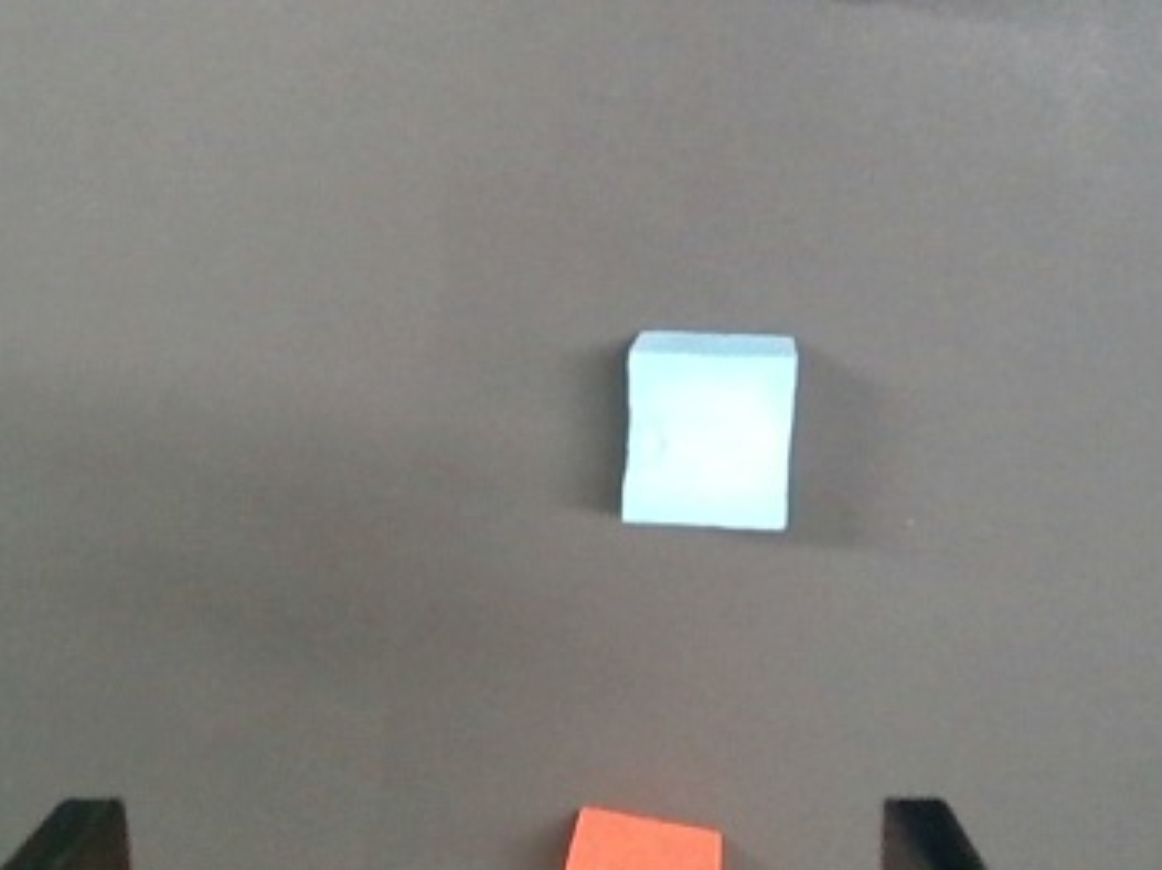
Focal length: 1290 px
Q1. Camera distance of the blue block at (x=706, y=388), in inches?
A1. 19 in

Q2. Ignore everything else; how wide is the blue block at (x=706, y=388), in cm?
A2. 6 cm

